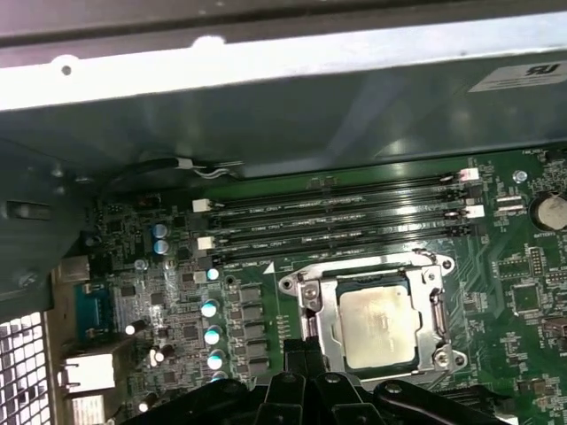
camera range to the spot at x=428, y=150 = 7.4 in
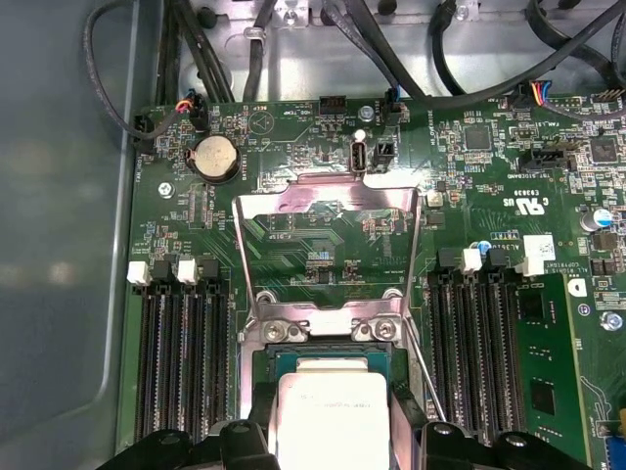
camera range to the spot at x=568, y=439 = 5.2 in
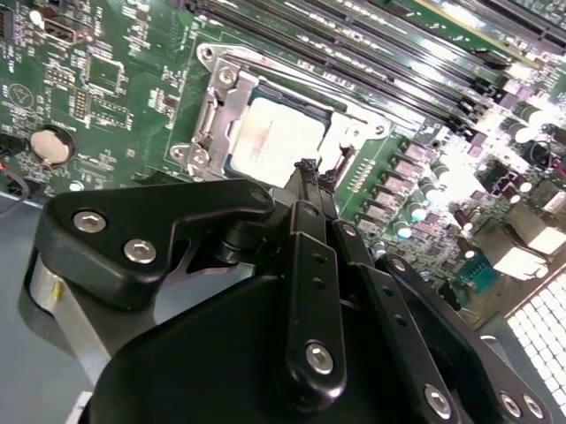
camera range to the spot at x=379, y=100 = 6.8 in
